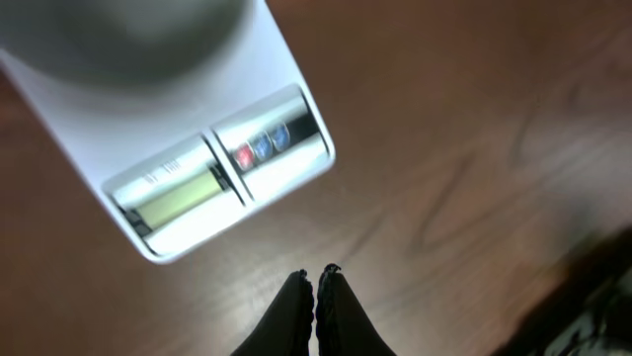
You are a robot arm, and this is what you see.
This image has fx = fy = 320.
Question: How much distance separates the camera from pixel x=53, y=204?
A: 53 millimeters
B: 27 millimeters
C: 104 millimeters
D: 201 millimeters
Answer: D: 201 millimeters

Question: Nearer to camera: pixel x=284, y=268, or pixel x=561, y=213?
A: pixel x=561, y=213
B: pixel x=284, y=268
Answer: B: pixel x=284, y=268

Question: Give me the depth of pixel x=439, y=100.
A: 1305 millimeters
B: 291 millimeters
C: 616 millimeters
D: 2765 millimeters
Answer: B: 291 millimeters

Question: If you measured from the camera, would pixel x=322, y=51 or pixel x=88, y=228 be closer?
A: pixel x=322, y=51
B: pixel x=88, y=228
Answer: B: pixel x=88, y=228

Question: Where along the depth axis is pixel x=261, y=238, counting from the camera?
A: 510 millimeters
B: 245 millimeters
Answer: B: 245 millimeters

